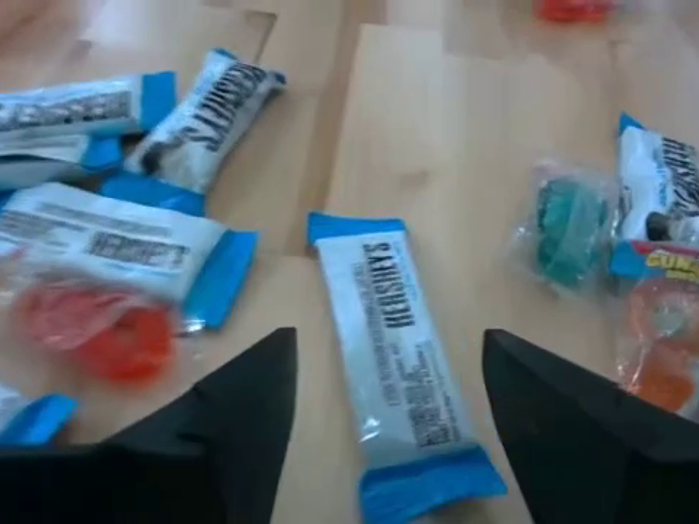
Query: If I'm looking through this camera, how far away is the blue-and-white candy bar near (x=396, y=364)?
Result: Maybe 12.6 centimeters.
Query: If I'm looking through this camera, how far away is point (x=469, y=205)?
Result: Maybe 17.3 centimeters.
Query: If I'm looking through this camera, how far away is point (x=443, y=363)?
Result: Maybe 12.6 centimeters.
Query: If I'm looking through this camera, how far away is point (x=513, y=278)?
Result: Maybe 15.4 centimeters.
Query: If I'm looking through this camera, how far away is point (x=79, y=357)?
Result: Maybe 12.2 centimeters.
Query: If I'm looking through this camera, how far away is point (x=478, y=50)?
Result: Maybe 23.6 centimeters.
